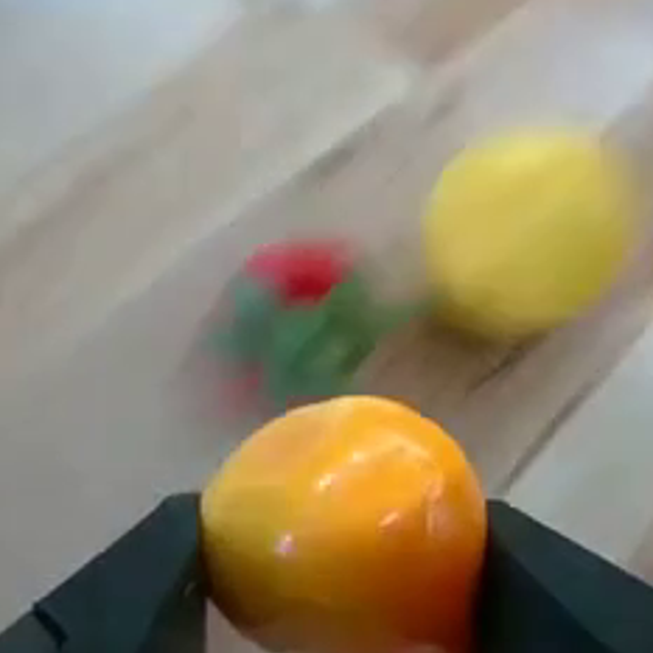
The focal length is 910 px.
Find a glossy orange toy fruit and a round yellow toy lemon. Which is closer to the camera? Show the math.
Glossy orange toy fruit: pixel (346, 531), depth ≈ 8.5 cm
Round yellow toy lemon: pixel (528, 228), depth ≈ 18.8 cm
Compare the depths: 8.5 < 18.8
Closer: glossy orange toy fruit
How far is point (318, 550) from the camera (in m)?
0.085
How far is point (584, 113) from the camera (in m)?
0.254
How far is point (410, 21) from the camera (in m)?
0.257
